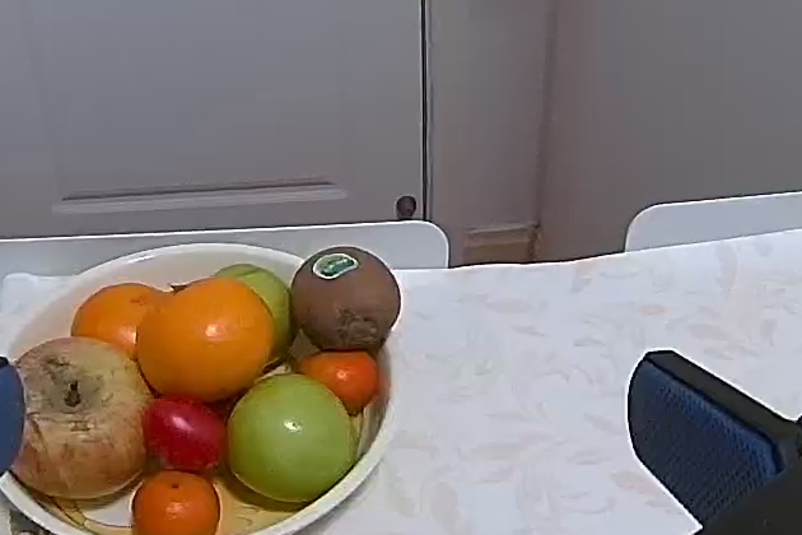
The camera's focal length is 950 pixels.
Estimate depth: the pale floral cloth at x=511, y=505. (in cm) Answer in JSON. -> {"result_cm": 39.6}
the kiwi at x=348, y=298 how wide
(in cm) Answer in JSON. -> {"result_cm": 4.9}
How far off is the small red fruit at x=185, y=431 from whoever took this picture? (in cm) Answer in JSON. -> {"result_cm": 37.2}
